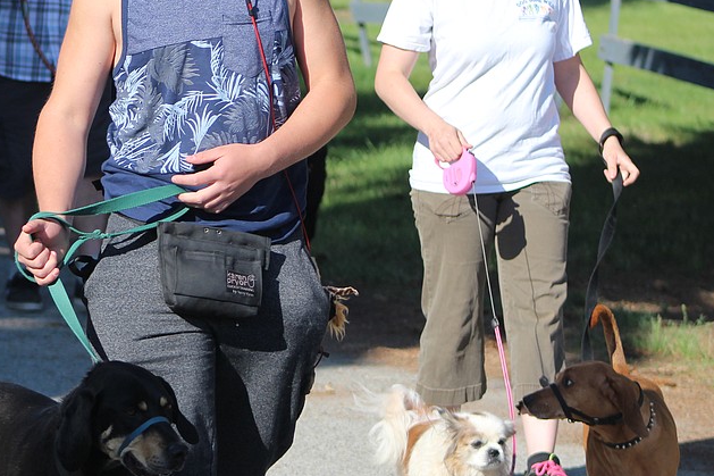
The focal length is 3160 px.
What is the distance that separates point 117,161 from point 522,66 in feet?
9.91

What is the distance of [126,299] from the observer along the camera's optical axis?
23.8 ft

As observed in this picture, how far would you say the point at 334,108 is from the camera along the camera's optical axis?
740 cm

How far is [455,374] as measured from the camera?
34.2ft

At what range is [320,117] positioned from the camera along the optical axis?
732cm

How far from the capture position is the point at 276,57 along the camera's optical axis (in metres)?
7.29

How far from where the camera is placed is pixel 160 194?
710 centimetres

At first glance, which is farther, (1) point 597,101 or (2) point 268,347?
(1) point 597,101

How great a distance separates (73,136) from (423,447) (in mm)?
2888

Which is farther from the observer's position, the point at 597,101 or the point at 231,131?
the point at 597,101

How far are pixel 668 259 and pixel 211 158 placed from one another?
442 inches

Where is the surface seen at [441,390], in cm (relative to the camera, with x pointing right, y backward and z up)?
(28, -1044, -50)

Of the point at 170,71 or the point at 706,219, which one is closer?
the point at 170,71

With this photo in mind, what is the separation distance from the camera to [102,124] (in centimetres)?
1293

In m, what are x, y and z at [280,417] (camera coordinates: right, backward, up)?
(-0.18, -7.46, -0.42)

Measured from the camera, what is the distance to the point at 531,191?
33.7ft

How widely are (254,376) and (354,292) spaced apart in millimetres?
572

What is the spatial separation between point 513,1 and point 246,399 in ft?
10.0

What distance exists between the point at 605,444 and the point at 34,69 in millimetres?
5814

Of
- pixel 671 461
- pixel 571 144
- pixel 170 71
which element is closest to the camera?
pixel 170 71

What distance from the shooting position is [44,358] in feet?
44.9

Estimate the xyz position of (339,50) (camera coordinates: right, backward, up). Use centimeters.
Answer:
(-4, -761, 45)

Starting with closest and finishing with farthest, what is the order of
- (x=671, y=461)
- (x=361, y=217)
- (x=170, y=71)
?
1. (x=170, y=71)
2. (x=671, y=461)
3. (x=361, y=217)
